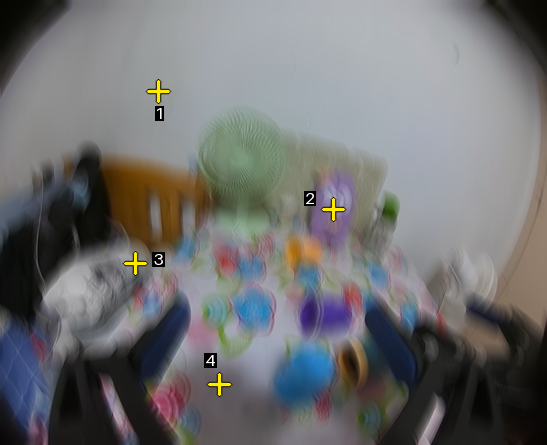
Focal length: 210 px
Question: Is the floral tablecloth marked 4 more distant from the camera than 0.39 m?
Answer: No.

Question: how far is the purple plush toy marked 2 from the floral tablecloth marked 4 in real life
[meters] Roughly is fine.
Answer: Just about 0.55 m.

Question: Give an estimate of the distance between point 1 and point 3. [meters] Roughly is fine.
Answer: About 0.62 m, straight-line.

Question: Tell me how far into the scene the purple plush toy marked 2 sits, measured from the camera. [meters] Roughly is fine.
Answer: Around 0.62 m.

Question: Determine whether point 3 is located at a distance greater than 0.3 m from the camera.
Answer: Yes.

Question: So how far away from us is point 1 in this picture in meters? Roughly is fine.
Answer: 0.54 m or so.

